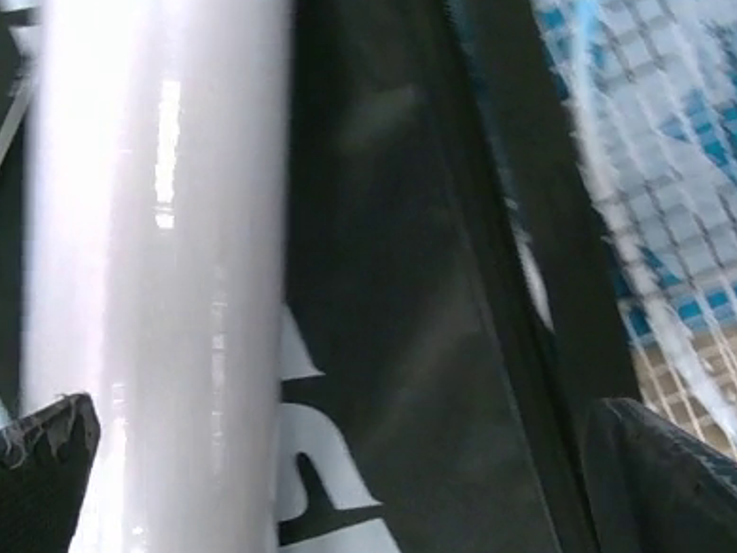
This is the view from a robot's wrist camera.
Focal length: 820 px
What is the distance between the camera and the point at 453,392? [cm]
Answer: ~22.8 centimetres.
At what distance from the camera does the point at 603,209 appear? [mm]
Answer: ~219 millimetres.
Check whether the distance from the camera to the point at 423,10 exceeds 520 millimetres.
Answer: No.
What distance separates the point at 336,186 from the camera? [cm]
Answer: ~23.5 centimetres.
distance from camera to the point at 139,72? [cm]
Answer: ~19.9 centimetres.
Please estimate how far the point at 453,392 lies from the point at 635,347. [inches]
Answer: ~2.0 inches.
